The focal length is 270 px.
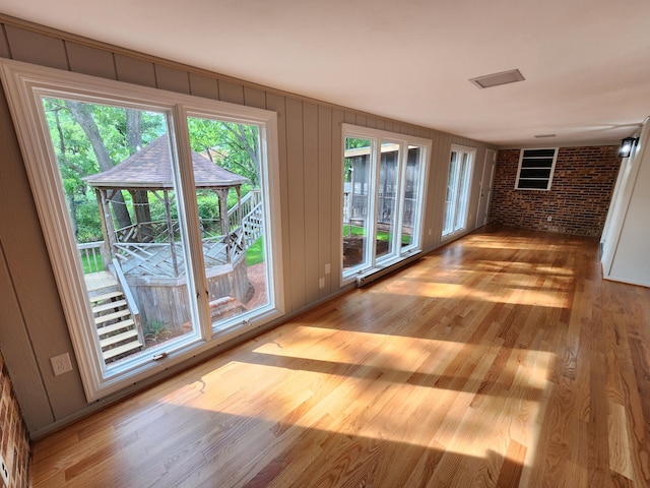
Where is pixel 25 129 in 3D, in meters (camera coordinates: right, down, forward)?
(-1.41, -0.54, 1.29)

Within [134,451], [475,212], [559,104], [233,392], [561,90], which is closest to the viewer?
[134,451]

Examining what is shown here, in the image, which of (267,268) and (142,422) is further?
(267,268)

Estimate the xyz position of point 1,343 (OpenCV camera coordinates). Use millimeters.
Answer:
(-1611, 493, 1361)

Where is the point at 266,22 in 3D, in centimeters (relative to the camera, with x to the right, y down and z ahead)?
(-26, -98, 121)

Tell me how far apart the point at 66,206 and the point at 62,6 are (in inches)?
35.5

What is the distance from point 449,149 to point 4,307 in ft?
18.8

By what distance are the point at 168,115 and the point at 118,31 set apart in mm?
510

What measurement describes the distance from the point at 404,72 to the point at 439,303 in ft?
7.76

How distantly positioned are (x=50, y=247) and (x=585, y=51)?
299 cm

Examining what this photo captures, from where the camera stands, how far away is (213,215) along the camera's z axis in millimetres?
2211

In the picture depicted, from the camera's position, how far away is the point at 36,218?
138 cm

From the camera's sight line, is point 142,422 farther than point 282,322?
No

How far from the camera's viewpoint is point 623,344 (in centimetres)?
236

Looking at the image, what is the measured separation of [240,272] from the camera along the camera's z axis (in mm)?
2633

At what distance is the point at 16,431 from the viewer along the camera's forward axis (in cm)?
131

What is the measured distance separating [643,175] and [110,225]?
558 cm

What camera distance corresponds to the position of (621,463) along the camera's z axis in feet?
4.52

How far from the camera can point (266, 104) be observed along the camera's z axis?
7.26 ft

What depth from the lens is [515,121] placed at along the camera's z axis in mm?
3611

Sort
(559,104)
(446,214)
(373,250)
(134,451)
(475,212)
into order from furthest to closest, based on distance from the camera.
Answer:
(475,212), (446,214), (373,250), (559,104), (134,451)

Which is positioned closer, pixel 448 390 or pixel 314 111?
pixel 448 390

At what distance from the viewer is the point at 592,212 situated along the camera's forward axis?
662 centimetres
